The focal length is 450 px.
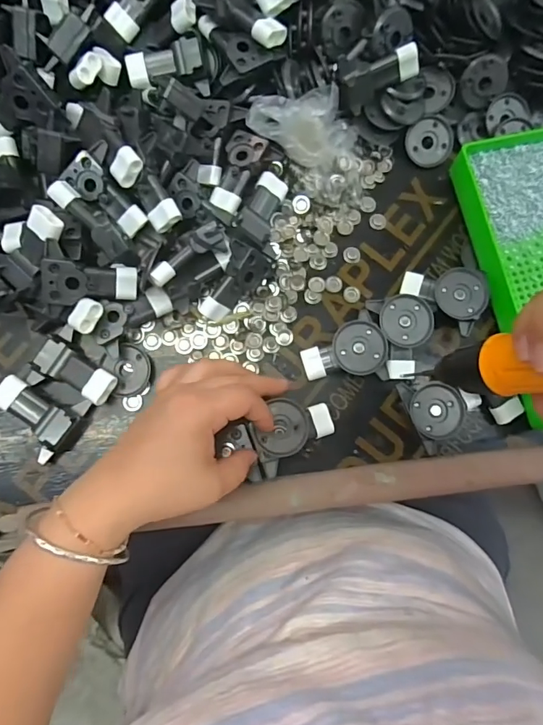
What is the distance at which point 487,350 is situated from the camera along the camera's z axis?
0.233 metres

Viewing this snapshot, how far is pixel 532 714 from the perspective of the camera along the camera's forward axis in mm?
215

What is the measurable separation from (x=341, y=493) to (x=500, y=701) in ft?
0.512

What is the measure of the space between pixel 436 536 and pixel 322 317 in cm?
23.3

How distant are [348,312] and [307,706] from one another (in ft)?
0.887

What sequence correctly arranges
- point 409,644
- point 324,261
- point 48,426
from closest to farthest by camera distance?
point 409,644 < point 48,426 < point 324,261

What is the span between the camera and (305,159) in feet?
1.167

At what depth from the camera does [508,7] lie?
1.311 ft

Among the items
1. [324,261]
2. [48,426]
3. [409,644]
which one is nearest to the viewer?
[409,644]

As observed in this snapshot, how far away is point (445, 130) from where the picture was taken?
0.400m

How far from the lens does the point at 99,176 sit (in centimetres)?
34.2

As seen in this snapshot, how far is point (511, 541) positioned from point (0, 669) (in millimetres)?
526

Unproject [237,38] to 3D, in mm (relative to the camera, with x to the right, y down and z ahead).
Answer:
(-26, -252, 349)

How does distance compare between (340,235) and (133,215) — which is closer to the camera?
(133,215)

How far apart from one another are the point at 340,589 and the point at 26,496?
249 mm

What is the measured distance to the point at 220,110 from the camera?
0.366 meters

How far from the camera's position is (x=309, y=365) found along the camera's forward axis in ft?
1.194

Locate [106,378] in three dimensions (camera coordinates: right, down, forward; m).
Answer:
(-0.129, 0.013, 0.351)

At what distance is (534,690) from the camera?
231 mm

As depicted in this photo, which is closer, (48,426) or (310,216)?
(48,426)

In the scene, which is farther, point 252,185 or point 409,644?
point 252,185

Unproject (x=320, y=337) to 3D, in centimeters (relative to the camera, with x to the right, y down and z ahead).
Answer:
(4.2, -2.1, 37.8)

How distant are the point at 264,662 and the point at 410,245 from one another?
332 millimetres
